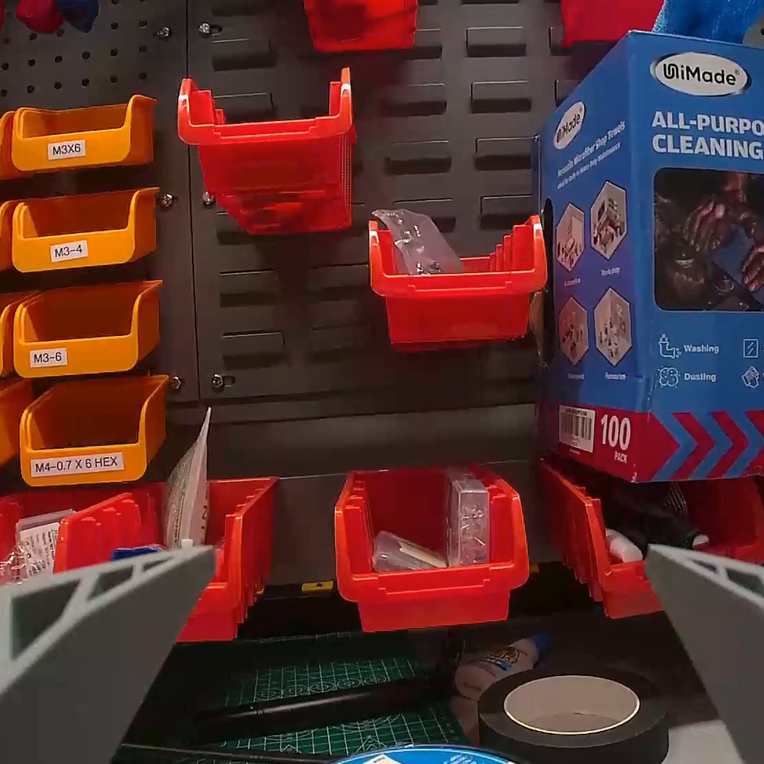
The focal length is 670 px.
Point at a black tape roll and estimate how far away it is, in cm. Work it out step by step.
Pixel: (591, 731)
Edges: (480, 732), (667, 728)
Size in pixels = √((667 − 480)² + (732 − 728)²) = 187 px
Physical size ≈ 10.3 cm
Depth = focal length × physical size ÷ size in pixels = 670 × 10.3 ÷ 187 = 36.9 cm
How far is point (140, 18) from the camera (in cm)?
54.6
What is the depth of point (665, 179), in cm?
33.8
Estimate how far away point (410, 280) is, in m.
0.388
